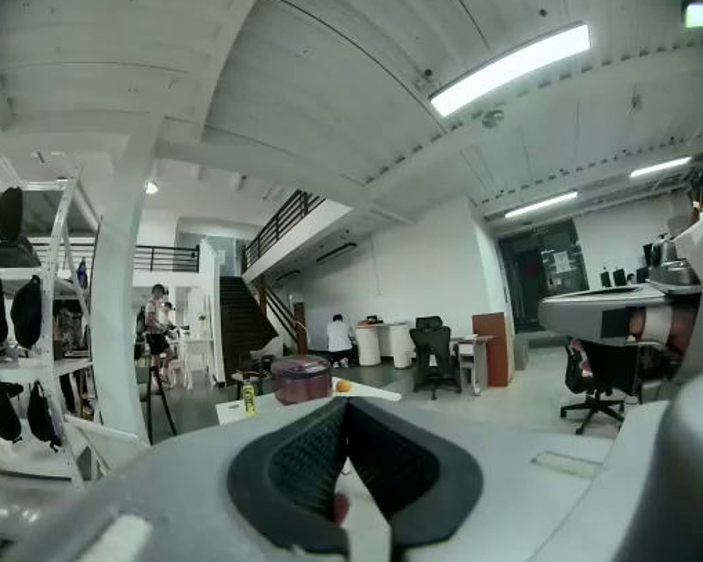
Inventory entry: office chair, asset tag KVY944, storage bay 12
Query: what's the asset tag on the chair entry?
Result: KVY944
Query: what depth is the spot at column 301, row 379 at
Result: 0.79 meters
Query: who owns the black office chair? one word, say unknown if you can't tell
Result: Unknown
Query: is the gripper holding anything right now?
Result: Nothing that can be clearly seen
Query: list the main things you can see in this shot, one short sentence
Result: There's a staircase with railings, office chairs, tables, a round maroon container, a small yellow bottle, a white shelf with black bags, ceiling lights and a few people.
